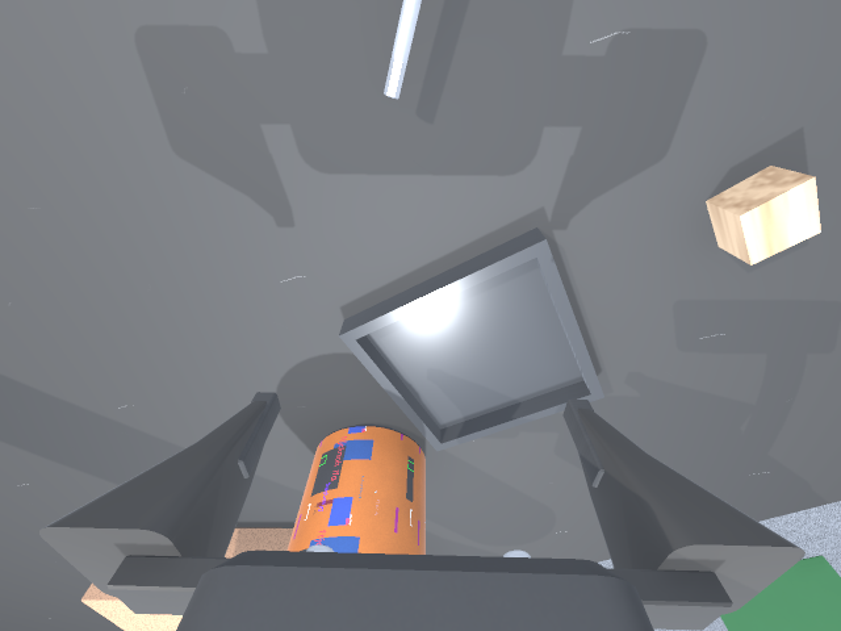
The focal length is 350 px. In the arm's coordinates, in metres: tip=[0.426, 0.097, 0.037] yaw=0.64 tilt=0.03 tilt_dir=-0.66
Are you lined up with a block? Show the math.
Block: at (765, 213)
Going straight down, the gripper lands at: (422, 305)
Offset right in the picture ≈ 0.123 m
Offset up in the picture ≈ 0.052 m
Picture right, in the arm's axes = (cos(yaw), sin(yaw)) = (cos(0.64), sin(0.64)) = (0.802, 0.597)
Picture up, in the arm's axes = (-sin(yaw), cos(yaw)) = (-0.597, 0.802)
Move = offset right * picture right + offset up * picture up = 0.123 * (0.802, 0.597) + 0.052 * (-0.597, 0.802) = (0.068, 0.115) m
New position = tip + move = (0.426, 0.097) + (0.068, 0.115) = (0.494, 0.212) m
Length of the move = sqrt(0.068^2 + 0.115^2) = 0.134 m
Lined up (within 0.02 m)? 0.134 >= 0.02, so no
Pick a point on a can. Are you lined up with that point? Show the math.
Can: at (364, 494)
Going straight down, the gripper lands at: (422, 305)
Offset right in the picture ≈ -0.028 m
Offset up in the picture ≈ -0.089 m
Picture right, in the arm's axes = (cos(yaw), sin(yaw)) = (cos(0.64), sin(0.64)) = (0.802, 0.597)
Picture up, in the arm's axes = (-sin(yaw), cos(yaw)) = (-0.597, 0.802)
Move = offset right * picture right + offset up * picture up = -0.028 * (0.802, 0.597) + (-0.089) * (-0.597, 0.802) = (0.031, -0.088) m
New position = tip + move = (0.426, 0.097) + (0.031, -0.088) = (0.457, 0.009) m
Length of the move = sqrt(0.031^2 + (-0.088)^2) = 0.093 m
Lined up (within 0.02 m)? 0.093 >= 0.02, so no
